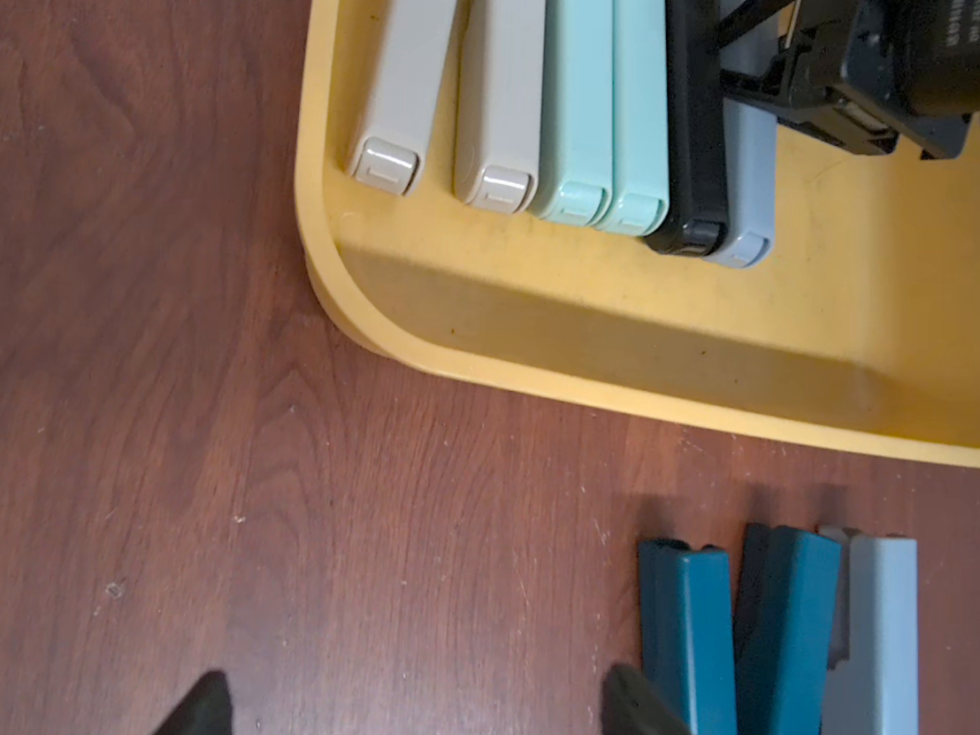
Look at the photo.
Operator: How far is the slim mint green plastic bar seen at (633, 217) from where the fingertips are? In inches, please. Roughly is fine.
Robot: 8 in
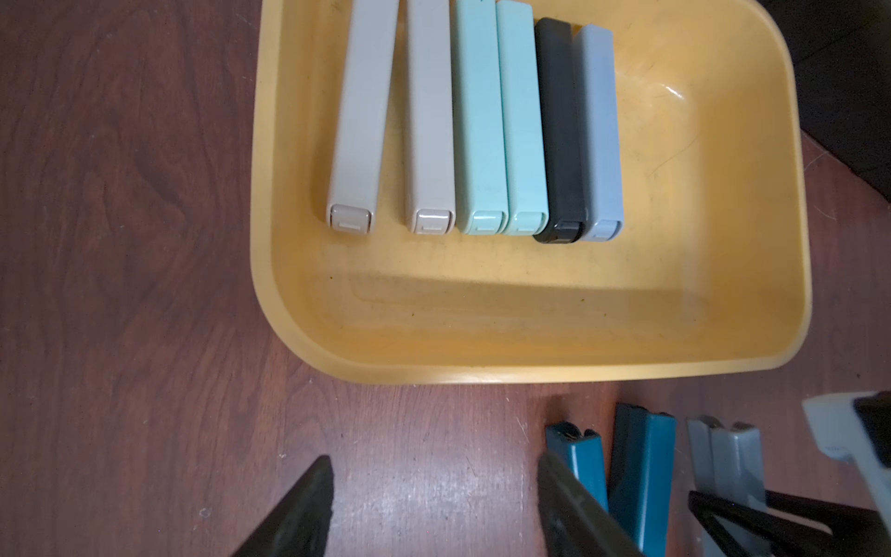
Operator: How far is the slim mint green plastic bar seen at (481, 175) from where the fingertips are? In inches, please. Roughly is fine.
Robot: 6 in
